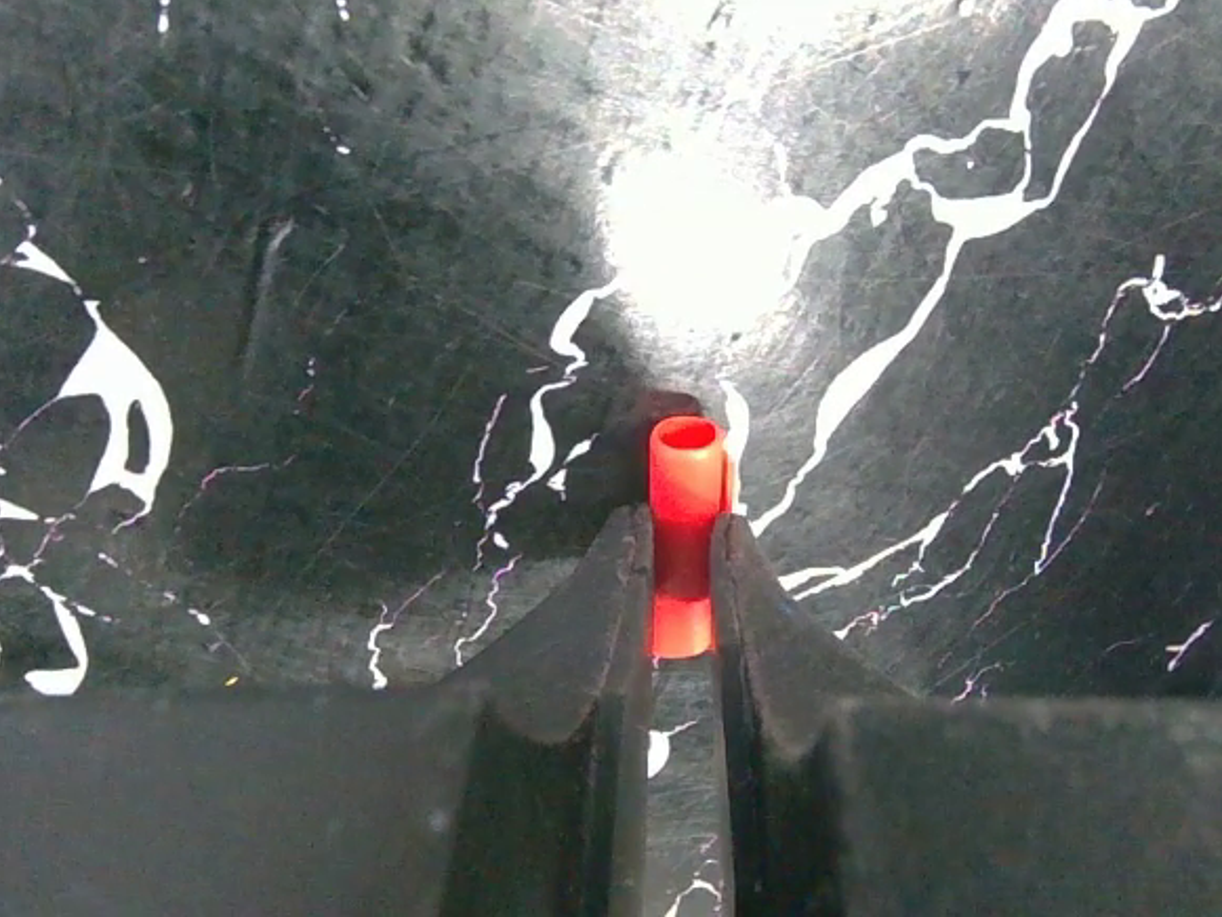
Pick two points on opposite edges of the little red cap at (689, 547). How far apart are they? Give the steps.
Physical span ≈ 3.8 cm
Edge pixels: (689, 417), (689, 657)
Span in pixels = 657 - 417 = 240 px
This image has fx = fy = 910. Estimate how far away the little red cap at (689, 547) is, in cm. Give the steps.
Distance = focal length * physical span / span in pixels = 910 * 3.8 / 240 = 14.4 cm
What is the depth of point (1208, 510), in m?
0.192
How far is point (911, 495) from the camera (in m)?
0.164
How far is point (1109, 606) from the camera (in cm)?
20.1
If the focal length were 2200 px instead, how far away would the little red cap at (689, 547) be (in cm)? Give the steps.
Distance = focal length * physical span / span in pixels = 2200 * 3.8 / 240 = 34.8 cm
